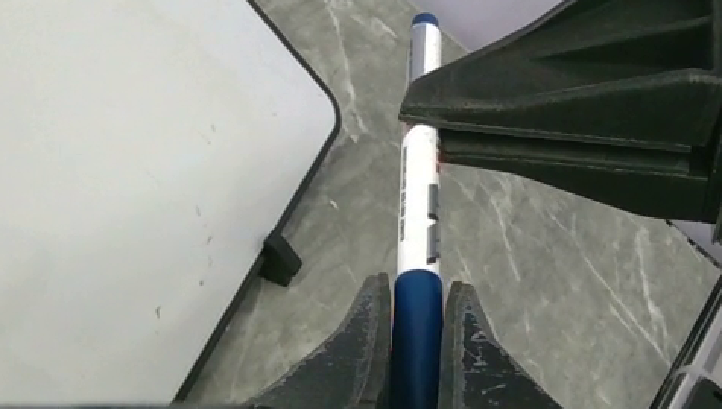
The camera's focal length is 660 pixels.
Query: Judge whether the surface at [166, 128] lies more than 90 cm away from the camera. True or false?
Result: False
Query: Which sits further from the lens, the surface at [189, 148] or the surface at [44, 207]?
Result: The surface at [189, 148]
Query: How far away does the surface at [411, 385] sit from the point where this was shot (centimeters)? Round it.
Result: Approximately 9 cm
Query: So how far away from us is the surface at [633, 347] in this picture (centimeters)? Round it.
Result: Approximately 50 cm
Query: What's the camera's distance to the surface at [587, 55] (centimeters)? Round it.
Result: Approximately 17 cm
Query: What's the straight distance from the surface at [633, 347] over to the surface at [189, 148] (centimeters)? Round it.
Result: Approximately 36 cm
